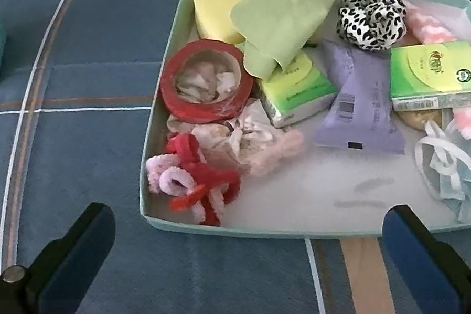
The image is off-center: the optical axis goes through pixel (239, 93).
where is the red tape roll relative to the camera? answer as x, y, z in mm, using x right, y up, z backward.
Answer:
[-33, 0, -185]
